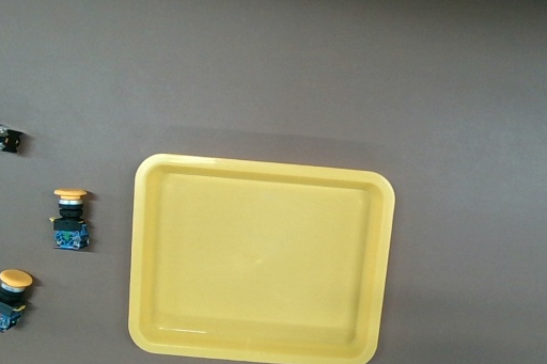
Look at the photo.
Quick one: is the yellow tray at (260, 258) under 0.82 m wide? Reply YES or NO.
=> YES.
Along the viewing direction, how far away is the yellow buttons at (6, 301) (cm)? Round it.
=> 55 cm.
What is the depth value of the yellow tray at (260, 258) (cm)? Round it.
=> 57 cm.
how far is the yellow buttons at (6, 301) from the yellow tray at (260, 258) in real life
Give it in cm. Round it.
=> 34 cm.
